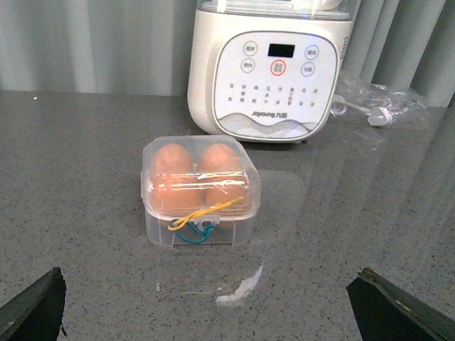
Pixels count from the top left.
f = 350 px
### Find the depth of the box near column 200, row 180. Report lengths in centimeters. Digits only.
28.0

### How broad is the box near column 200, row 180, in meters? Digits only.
0.099

